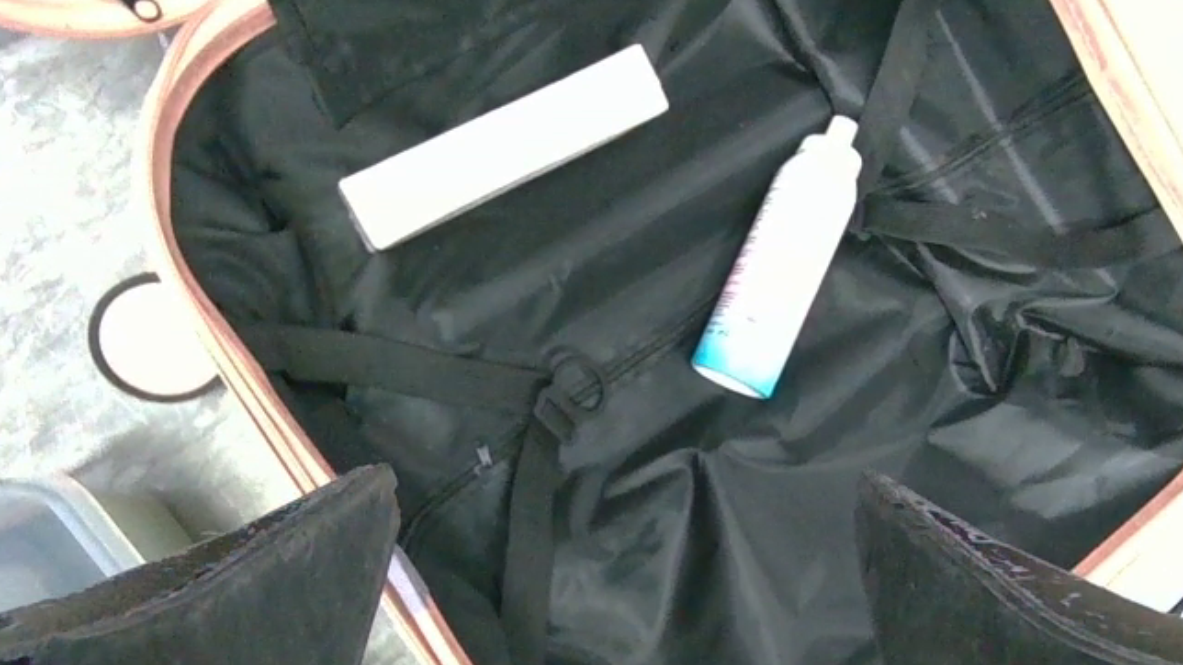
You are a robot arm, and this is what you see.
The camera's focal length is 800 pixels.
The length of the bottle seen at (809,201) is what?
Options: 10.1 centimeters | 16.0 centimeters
16.0 centimeters
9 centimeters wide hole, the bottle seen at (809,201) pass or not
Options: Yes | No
Yes
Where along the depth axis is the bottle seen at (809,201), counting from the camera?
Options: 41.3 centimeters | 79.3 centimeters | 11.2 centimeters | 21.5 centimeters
41.3 centimeters
